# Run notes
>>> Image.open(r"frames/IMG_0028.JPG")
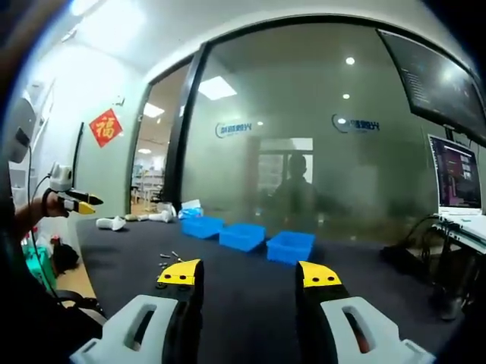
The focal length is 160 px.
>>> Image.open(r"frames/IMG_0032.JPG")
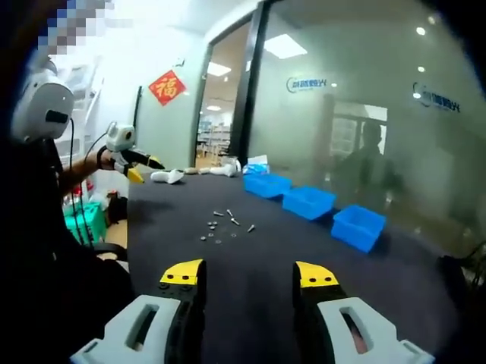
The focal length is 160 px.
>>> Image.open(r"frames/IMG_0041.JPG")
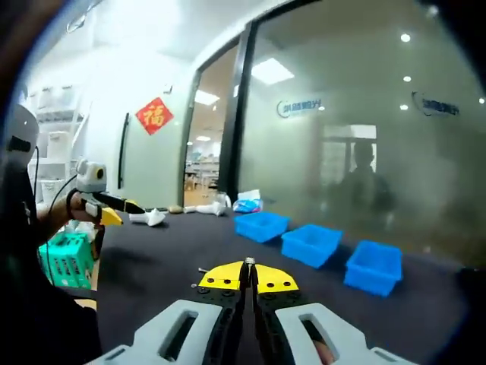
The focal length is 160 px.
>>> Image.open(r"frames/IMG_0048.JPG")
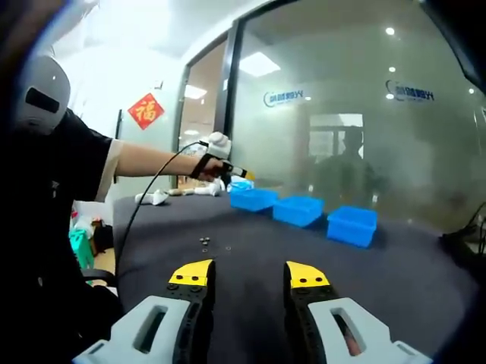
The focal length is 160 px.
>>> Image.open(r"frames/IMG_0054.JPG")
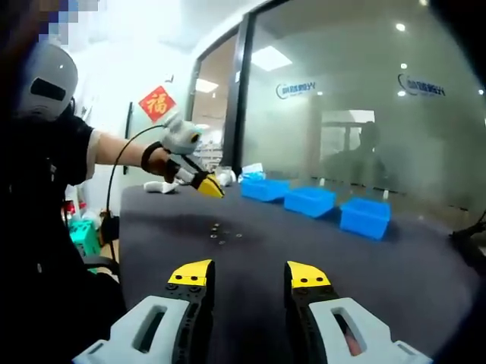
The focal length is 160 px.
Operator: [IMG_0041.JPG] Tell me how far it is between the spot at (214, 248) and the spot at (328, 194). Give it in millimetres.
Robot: They're about 459 mm apart.
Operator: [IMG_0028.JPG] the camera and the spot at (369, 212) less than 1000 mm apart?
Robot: yes
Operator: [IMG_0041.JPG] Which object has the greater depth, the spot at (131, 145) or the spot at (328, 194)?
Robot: The spot at (131, 145) is farther.
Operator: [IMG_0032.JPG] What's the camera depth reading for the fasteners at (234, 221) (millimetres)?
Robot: Close to 363 mm.
